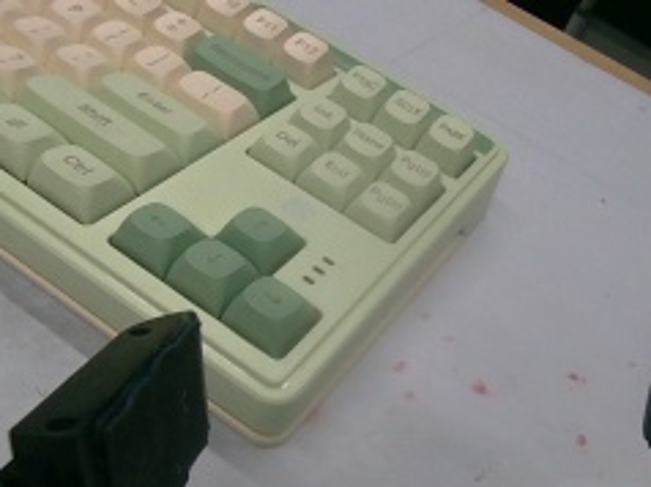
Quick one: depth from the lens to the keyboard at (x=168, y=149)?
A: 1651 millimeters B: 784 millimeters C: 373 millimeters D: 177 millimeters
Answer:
D
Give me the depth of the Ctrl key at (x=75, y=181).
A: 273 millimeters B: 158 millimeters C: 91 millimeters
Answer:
B
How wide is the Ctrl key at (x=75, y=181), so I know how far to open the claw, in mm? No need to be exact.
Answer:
22 millimeters
